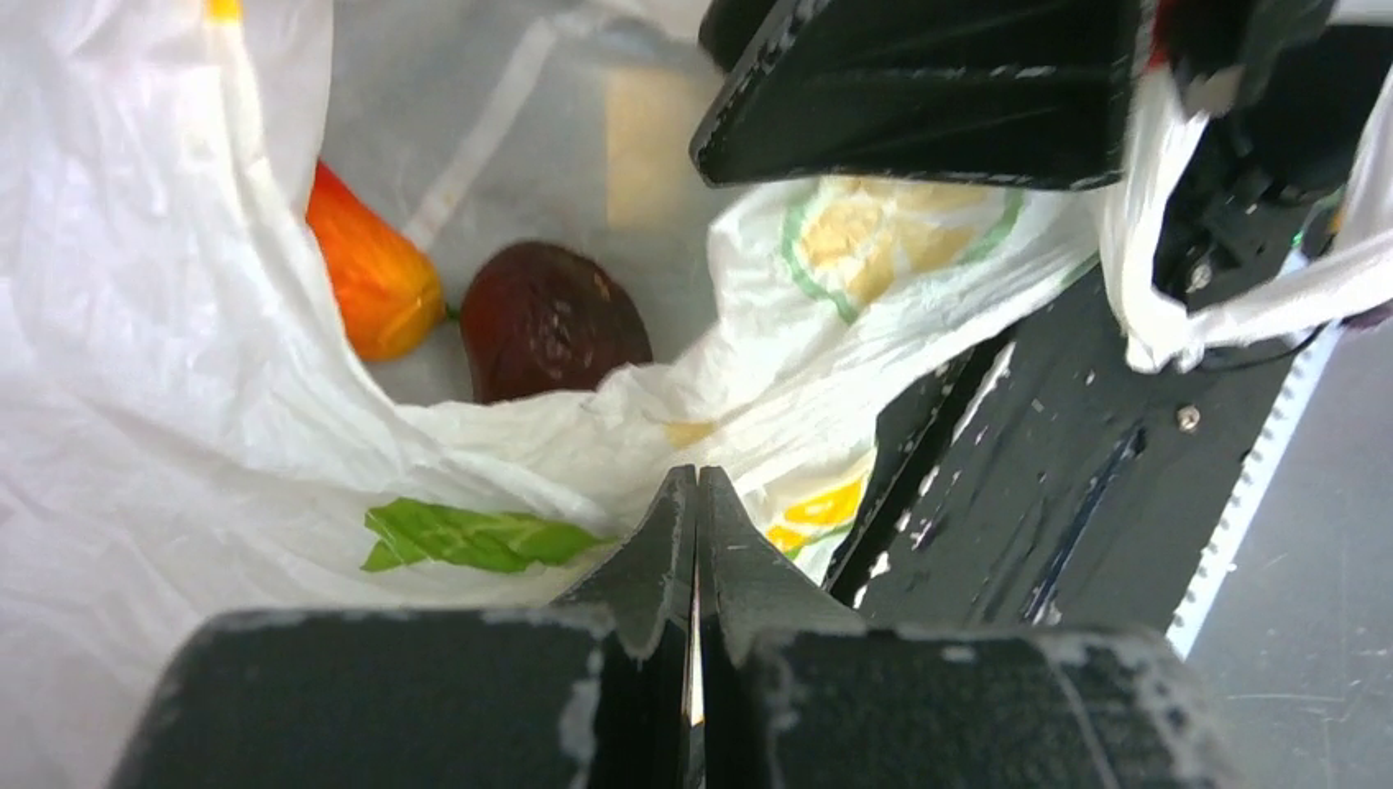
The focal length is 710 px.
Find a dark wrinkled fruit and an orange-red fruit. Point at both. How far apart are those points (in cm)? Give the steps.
Dark wrinkled fruit: pixel (551, 321), depth ~ 17.7 cm
Orange-red fruit: pixel (376, 270), depth ~ 18.0 cm
Gap in the image plane ~ 4.7 cm
Depth gap = 18.0 - 17.7 = 0.3 cm
Distance = sqrt(gap in the image plane**2 + depth gap**2) = sqrt(4.7**2 + 0.3**2) = 4.7 cm
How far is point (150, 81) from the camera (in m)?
0.13
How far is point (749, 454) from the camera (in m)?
0.15
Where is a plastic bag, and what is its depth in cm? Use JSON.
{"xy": [181, 413], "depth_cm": 14.4}
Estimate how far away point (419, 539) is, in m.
0.15
